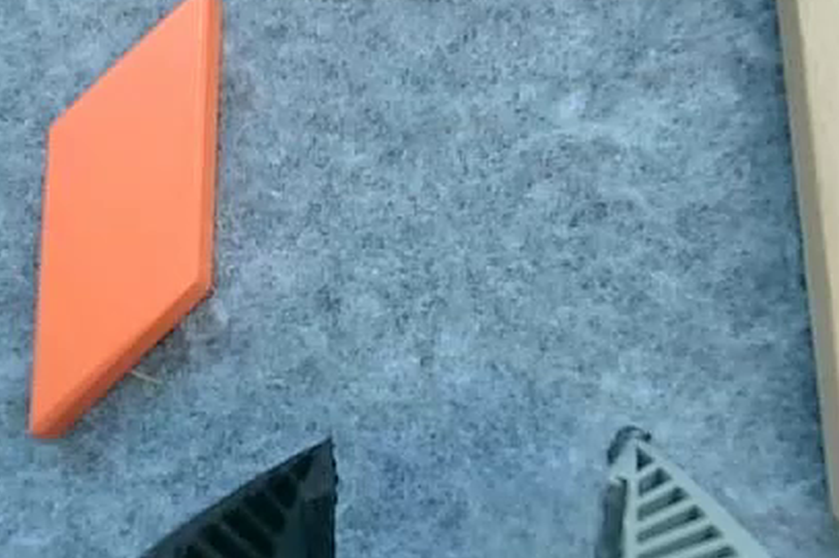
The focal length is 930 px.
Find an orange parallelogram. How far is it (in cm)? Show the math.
Pixel: (126, 208)
Opposite edges: (42, 207), (215, 216)
Apparent span = √((215 − 42)² + (216 − 207)²) = 173 px
Actual span ≈ 2.7 cm
Depth = focal length × actual span ÷ apparent span = 930 × 2.7 ÷ 173 = 14.5 cm
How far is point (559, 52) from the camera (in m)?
0.144
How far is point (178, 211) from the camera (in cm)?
13.9
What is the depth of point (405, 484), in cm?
13.7
